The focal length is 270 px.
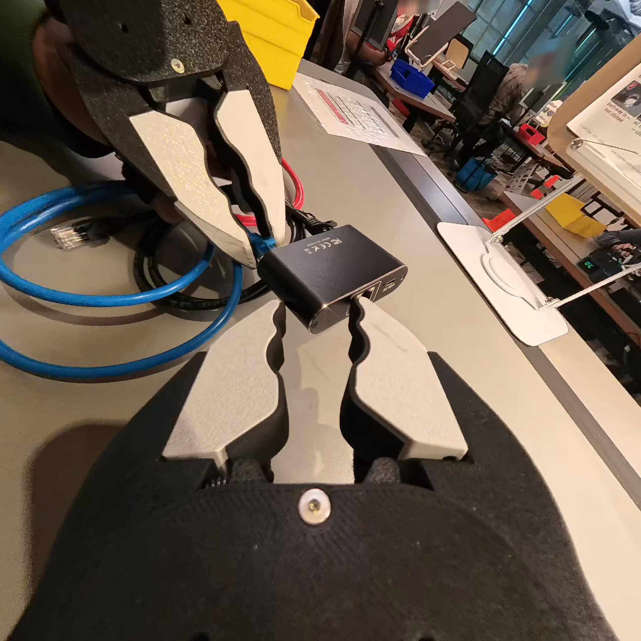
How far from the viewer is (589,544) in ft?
0.728

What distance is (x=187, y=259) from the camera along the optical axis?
21.0cm

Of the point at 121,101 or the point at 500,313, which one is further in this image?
the point at 500,313

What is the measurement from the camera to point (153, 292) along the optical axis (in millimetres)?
153

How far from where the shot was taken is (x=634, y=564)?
0.229 metres

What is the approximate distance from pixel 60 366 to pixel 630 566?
441 millimetres

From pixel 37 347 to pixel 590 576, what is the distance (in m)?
0.405

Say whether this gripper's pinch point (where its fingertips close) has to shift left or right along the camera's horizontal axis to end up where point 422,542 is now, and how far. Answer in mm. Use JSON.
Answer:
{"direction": "right", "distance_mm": 18}

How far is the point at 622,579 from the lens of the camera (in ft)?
0.709

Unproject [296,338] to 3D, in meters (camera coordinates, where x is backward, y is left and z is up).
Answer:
(-0.212, 0.019, -0.014)

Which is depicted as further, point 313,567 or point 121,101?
point 121,101

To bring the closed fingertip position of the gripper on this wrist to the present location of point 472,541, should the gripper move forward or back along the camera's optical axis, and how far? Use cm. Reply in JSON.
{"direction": "back", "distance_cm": 9.9}

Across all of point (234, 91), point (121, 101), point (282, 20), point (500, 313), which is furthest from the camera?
point (282, 20)

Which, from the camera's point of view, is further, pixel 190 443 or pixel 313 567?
pixel 190 443

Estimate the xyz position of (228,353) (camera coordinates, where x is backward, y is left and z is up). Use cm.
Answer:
(-9.3, 3.2, -1.1)

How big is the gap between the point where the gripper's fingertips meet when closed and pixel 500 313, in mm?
321

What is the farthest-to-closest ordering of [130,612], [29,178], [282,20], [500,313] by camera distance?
[282,20]
[500,313]
[29,178]
[130,612]

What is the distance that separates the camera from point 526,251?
1.481m

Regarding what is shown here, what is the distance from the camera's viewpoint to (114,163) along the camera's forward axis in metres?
0.231

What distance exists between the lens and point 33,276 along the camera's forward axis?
0.526 feet

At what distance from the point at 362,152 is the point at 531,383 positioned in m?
0.431

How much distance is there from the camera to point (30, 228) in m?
0.165

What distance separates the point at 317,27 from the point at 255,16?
5.825ft

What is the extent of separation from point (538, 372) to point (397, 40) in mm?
3120

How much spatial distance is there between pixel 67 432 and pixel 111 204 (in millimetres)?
168

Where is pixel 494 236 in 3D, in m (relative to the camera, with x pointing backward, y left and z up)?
(-0.446, -0.290, 0.139)

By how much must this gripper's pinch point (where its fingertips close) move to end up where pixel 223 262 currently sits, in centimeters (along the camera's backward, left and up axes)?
(-7.9, 7.9, 3.9)
